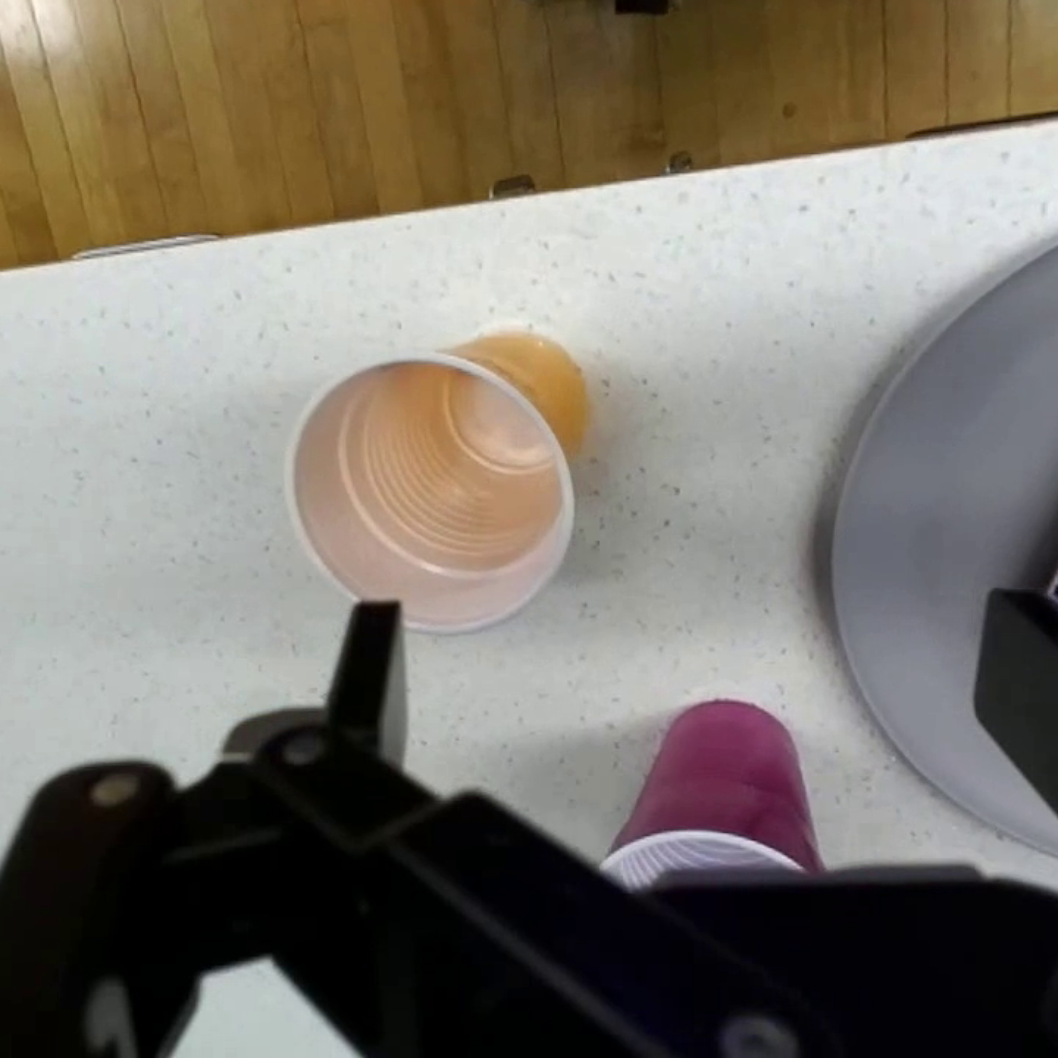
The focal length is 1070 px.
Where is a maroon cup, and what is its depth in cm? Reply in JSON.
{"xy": [725, 772], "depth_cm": 39.0}
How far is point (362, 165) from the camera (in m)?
1.30
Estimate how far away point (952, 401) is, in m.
0.38
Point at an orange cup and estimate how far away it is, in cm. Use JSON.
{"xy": [434, 492], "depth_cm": 40.7}
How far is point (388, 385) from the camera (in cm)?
35.4
